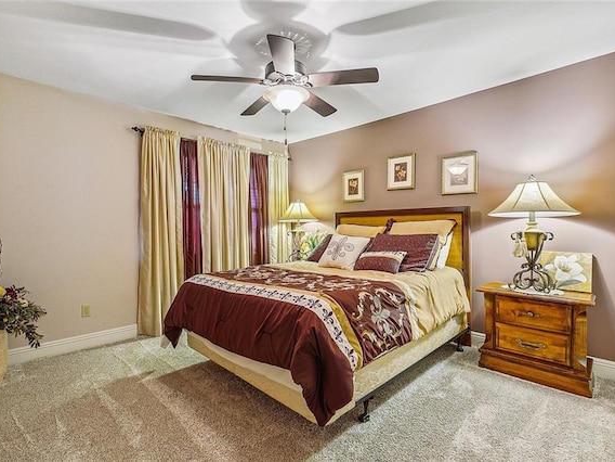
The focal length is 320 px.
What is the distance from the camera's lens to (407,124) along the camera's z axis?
373cm

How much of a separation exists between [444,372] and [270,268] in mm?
1710

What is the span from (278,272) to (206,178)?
1900 millimetres

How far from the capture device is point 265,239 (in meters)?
4.73

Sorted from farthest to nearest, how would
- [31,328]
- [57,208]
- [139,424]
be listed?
1. [57,208]
2. [31,328]
3. [139,424]

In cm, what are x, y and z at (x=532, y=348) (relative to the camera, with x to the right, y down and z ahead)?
(171, 90, 247)

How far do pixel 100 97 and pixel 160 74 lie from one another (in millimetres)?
952

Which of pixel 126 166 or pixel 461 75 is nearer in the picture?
pixel 461 75

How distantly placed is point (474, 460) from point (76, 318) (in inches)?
136

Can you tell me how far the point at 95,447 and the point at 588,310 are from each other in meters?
3.61

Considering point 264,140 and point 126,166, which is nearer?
point 126,166

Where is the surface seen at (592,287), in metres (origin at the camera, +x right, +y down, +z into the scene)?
(2.30, 0.46, 2.62)

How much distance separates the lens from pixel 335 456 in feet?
5.32

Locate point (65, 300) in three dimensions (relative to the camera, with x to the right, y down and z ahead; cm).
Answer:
(-235, 68, 299)

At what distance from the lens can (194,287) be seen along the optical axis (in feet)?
8.24

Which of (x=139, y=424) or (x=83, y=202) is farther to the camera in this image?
(x=83, y=202)

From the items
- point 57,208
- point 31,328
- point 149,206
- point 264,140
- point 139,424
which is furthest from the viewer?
point 264,140

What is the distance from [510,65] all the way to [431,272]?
1.85 meters

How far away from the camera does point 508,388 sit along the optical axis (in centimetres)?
233

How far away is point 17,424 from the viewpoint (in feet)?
6.05

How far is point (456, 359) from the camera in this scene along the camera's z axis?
2843mm

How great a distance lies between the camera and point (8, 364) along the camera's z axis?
2.65m

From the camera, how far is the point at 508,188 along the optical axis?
3043 millimetres
